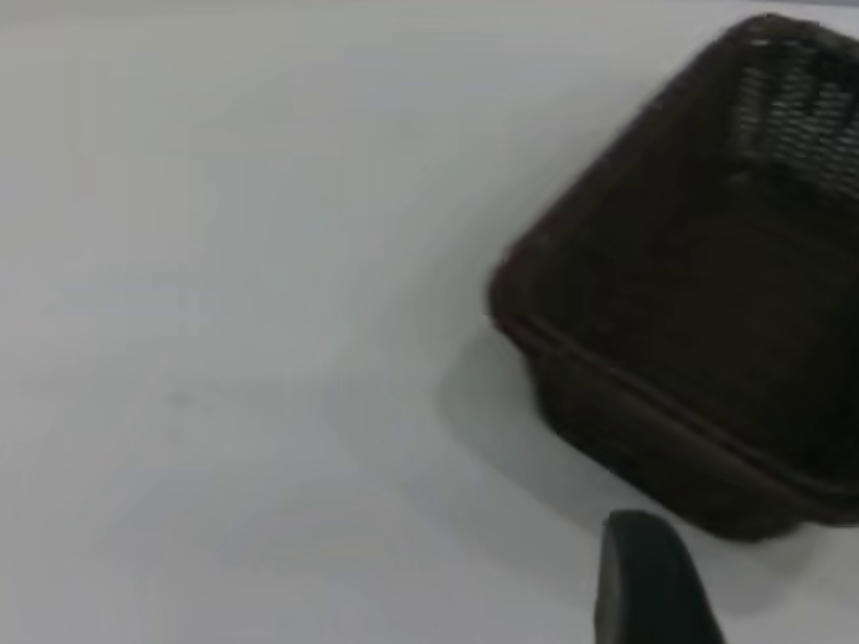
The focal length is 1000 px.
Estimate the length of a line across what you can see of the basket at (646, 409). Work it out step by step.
True size ≈ 24.8 cm
Edge pixels: (705, 48), (705, 529)
Apparent size = 529 - 48 = 481 px
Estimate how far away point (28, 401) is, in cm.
50.2
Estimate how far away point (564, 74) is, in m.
0.667
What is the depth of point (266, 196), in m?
0.590
